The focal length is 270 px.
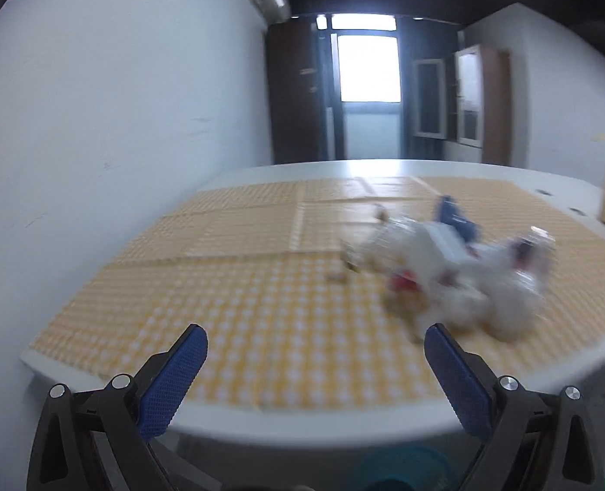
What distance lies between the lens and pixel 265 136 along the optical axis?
7.402ft

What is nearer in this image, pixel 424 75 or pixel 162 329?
pixel 162 329

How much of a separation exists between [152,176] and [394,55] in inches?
146.03

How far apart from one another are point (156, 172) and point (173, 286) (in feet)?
1.822

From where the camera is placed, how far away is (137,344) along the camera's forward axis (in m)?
0.266

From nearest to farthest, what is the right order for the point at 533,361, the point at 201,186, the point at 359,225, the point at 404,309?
the point at 533,361, the point at 404,309, the point at 359,225, the point at 201,186

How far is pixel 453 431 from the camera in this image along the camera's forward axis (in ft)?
0.500

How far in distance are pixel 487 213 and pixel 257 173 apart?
89.1 cm

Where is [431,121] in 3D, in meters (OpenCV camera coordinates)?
(1.623, -1.614, 2.894)

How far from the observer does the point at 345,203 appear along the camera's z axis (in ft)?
2.133

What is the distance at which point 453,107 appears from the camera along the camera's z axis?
2.489 m

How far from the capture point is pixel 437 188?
0.747 metres

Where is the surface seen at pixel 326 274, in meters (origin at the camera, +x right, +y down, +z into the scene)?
(0.034, 0.040, 0.378)

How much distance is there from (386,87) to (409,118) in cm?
62.5

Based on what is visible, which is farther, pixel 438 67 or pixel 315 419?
pixel 438 67

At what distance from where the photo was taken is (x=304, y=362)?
9.45 inches

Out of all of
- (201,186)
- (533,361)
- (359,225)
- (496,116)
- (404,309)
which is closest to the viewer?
(533,361)

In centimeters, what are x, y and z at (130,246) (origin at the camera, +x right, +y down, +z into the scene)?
(-41.4, 0.0, 54.9)

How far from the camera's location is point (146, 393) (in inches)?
2.50

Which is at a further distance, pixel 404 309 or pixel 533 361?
pixel 404 309

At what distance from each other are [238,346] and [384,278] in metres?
0.209

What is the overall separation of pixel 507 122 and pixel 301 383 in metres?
2.983

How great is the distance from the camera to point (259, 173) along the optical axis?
3.568 feet
